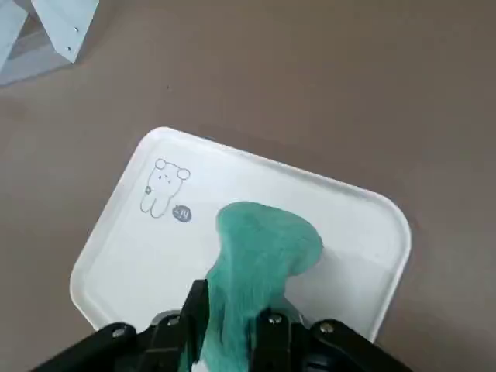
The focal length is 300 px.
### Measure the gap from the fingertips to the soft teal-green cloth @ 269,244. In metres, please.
Distance is 0.032 metres.

